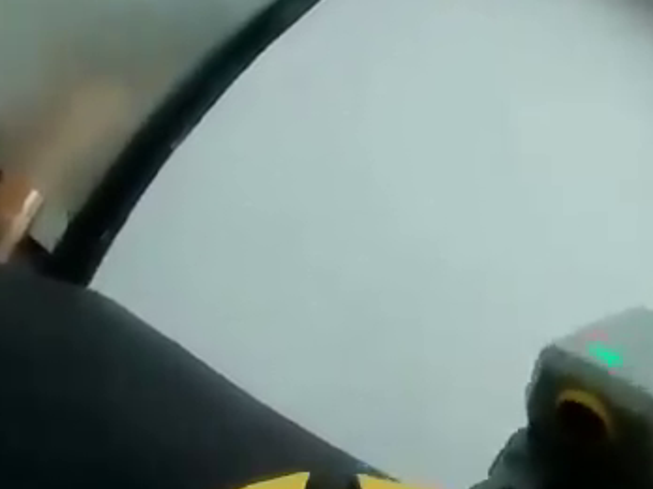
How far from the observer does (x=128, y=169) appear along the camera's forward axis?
1.881 feet

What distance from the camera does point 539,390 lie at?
126mm

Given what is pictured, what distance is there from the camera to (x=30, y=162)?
0.39 metres

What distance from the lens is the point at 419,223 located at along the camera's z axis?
0.61 metres

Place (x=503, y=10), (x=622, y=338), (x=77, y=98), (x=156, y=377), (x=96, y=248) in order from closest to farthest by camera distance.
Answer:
1. (x=622, y=338)
2. (x=156, y=377)
3. (x=77, y=98)
4. (x=96, y=248)
5. (x=503, y=10)

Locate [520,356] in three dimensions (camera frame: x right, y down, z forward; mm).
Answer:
(319, 178, 579)

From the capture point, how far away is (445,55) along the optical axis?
693mm

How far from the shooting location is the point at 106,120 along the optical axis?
48.6cm

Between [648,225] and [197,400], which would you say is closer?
[197,400]

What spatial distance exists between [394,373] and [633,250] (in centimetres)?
56.6

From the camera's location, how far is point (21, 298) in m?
0.29

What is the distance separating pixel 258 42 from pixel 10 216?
498mm

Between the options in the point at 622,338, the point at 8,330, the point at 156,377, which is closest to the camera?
the point at 622,338

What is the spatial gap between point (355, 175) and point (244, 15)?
0.36 metres

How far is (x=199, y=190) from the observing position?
23.70 inches

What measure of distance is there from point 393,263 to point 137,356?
0.38 m

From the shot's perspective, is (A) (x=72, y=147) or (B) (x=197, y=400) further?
(A) (x=72, y=147)

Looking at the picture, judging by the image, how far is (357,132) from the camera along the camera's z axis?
0.64 m

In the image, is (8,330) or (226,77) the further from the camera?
(226,77)

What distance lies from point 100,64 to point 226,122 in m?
0.25

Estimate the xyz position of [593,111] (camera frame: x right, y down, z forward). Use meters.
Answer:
(0.579, -0.319, 0.702)

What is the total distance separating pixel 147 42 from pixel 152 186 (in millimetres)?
235

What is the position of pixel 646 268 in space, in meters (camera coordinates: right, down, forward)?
(0.665, 0.025, 0.633)
